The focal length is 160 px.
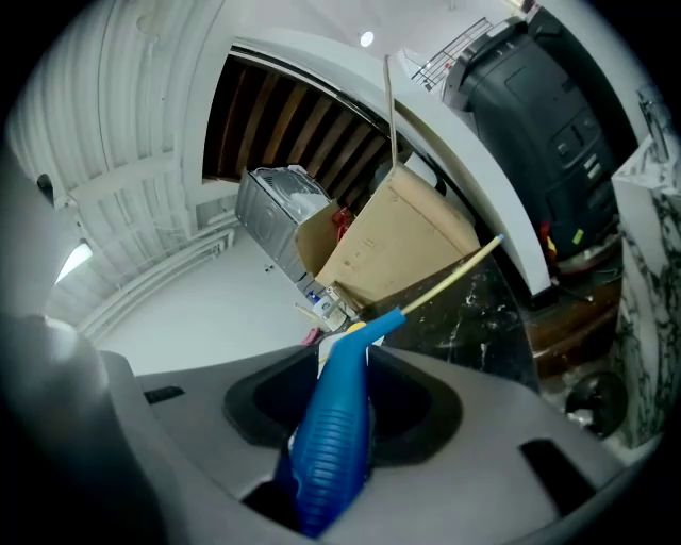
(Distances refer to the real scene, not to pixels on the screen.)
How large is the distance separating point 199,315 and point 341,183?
2735 mm

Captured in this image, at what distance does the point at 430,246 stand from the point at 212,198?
2274mm

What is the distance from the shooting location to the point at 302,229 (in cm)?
65.3

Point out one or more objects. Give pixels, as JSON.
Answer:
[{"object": "handle", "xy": [334, 426]}]

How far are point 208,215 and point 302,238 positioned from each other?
6.816 ft

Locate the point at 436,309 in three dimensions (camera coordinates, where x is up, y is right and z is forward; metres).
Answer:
(-0.088, 0.207, 0.311)

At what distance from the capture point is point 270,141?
136.3 cm

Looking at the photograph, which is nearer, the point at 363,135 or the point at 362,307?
the point at 362,307

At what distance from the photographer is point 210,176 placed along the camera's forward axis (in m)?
1.323

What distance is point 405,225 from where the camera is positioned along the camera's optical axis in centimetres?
37.2

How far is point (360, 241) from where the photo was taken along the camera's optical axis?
1.501 ft

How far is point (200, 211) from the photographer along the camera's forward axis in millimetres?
1598

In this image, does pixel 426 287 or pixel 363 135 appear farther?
pixel 363 135

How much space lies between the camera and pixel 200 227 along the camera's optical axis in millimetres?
1734

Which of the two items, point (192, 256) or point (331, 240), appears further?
point (192, 256)

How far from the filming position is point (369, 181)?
87.00 inches

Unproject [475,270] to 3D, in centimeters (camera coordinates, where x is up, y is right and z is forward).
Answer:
(-0.5, 29.8, 29.5)

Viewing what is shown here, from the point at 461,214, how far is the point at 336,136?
1653mm
